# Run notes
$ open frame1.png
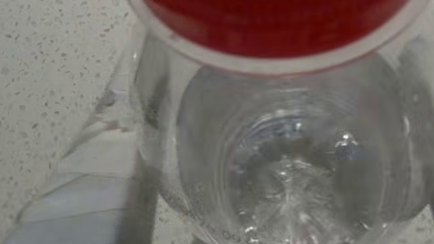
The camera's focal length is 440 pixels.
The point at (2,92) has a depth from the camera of 28cm.
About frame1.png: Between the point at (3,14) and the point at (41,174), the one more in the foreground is the point at (41,174).
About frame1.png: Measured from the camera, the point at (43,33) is 29cm away.
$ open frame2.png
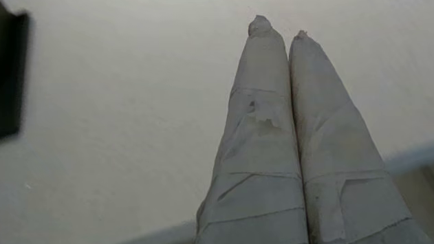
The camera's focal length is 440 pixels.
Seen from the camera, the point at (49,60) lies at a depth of 67cm.
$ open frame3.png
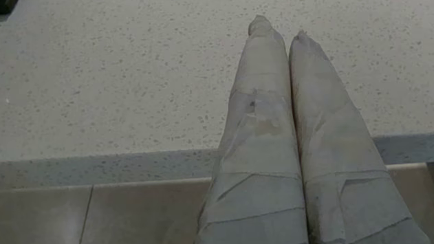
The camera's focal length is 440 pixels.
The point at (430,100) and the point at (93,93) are 29cm apart.
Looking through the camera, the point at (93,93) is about 40cm away.
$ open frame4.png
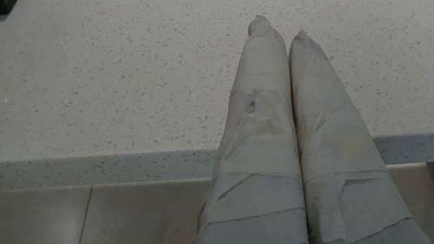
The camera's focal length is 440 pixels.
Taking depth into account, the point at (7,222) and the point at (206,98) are 110cm apart.
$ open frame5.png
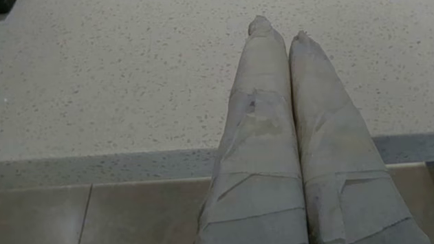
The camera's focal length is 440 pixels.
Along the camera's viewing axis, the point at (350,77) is 37cm out.
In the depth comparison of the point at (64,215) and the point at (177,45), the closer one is the point at (177,45).
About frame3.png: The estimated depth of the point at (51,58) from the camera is 43cm.
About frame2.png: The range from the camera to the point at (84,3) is 73cm.
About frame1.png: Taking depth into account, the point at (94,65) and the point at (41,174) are 7cm apart.
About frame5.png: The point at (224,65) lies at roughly 40cm from the camera.
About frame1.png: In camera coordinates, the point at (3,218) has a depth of 25cm.
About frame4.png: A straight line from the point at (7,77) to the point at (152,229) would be 87cm long.
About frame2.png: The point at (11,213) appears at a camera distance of 53cm.
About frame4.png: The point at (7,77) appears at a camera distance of 42cm.
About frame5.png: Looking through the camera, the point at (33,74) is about 42cm away.
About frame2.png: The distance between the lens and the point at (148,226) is 48cm.
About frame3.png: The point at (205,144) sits 35cm from the camera.
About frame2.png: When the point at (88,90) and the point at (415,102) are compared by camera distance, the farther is the point at (88,90).
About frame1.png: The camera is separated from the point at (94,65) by 27cm.
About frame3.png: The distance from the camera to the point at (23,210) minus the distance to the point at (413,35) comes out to 90cm.
